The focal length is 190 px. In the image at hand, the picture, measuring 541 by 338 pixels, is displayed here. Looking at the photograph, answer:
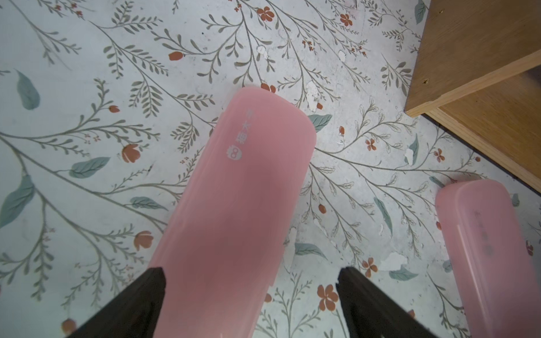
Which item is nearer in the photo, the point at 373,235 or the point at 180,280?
the point at 180,280

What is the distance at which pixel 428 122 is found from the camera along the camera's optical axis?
217mm

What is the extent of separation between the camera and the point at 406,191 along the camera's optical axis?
19.3 centimetres

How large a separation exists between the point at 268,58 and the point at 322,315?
7.90 inches

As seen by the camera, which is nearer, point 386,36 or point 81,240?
point 81,240

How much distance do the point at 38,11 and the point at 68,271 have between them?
167mm

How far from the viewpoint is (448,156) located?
21.7 centimetres

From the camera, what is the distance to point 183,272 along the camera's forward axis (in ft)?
0.389

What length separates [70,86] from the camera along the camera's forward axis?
0.399 feet

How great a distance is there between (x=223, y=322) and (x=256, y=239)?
52mm

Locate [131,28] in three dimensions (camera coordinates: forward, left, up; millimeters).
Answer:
(140, 107, 101)

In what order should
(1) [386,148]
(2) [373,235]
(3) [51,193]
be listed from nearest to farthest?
(3) [51,193], (2) [373,235], (1) [386,148]

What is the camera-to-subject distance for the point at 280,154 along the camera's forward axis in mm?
153

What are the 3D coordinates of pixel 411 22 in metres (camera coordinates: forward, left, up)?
(0.236, -0.162, 0.159)

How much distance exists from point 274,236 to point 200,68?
0.447 feet

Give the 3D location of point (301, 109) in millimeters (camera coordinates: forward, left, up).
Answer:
(174, -27, 50)

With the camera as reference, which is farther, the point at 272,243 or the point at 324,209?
the point at 324,209

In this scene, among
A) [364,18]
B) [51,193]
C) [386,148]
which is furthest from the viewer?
[364,18]

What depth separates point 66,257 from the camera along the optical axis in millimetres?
108

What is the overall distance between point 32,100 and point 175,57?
9.5cm

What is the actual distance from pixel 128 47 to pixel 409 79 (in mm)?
269

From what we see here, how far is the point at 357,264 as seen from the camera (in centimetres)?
16.4

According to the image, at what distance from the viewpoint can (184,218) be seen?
12.4 centimetres
